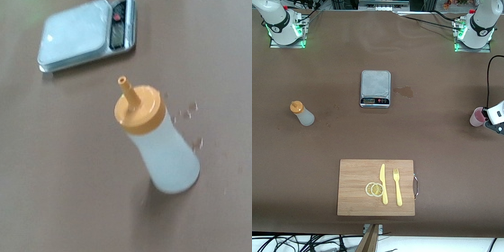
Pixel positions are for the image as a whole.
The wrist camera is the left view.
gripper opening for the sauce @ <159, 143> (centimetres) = 5
